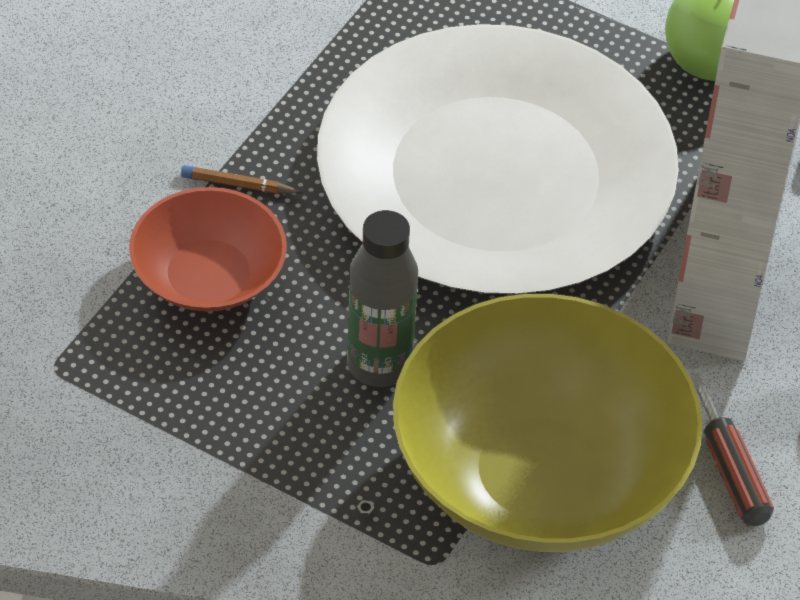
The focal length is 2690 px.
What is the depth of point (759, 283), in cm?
175.2
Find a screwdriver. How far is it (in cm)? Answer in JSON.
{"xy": [735, 464], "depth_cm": 173.7}
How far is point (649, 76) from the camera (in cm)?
198.2
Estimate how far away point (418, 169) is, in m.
1.91
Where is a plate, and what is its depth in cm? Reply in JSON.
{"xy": [500, 156], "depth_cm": 192.1}
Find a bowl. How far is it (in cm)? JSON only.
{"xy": [207, 248], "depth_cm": 185.7}
